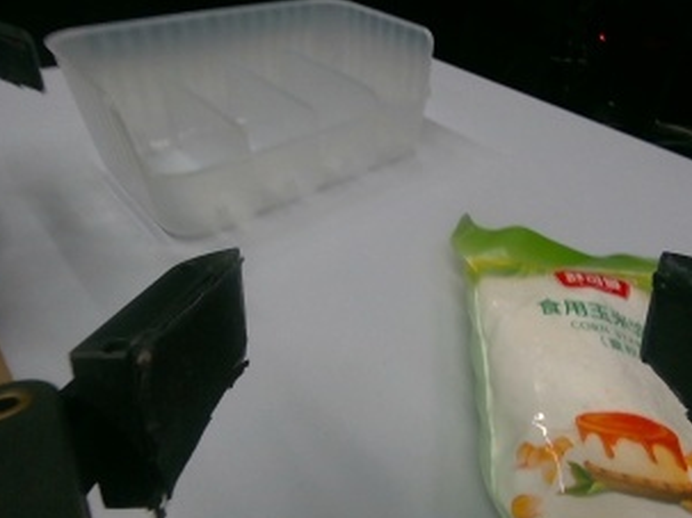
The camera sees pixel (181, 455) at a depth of 7.4 cm.
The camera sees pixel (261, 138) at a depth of 41.2 cm.
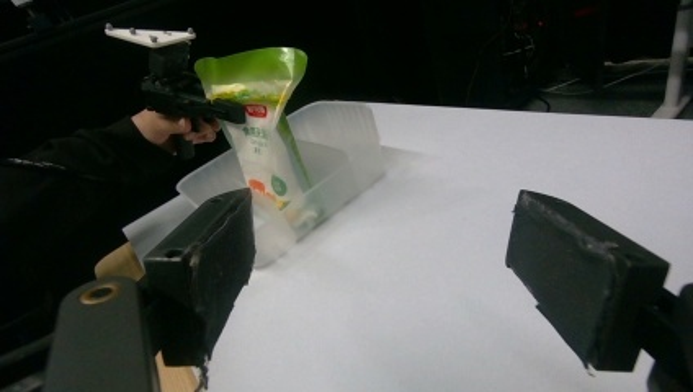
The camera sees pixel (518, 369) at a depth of 22.3 cm.
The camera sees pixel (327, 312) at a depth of 31.3 cm.
